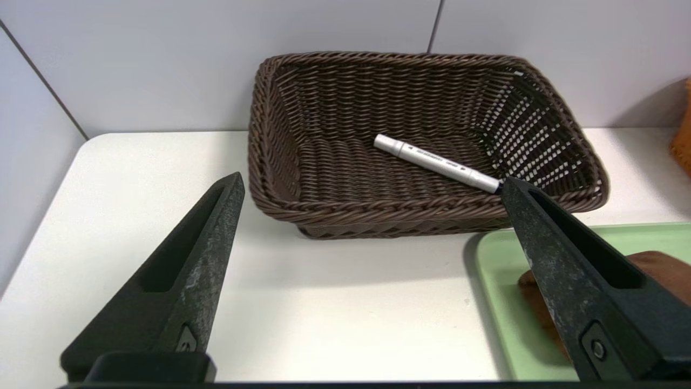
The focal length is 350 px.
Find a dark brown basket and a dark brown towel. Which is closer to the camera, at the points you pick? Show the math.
Dark brown basket: pixel (473, 107), depth ≈ 41.0 cm
Dark brown towel: pixel (668, 270), depth ≈ 27.4 cm
Depths: 27.4 < 41.0
Answer: dark brown towel
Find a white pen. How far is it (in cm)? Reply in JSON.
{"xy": [401, 149], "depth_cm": 39.2}
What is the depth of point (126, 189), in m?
0.372
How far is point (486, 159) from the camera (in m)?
0.412
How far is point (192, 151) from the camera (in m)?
0.411
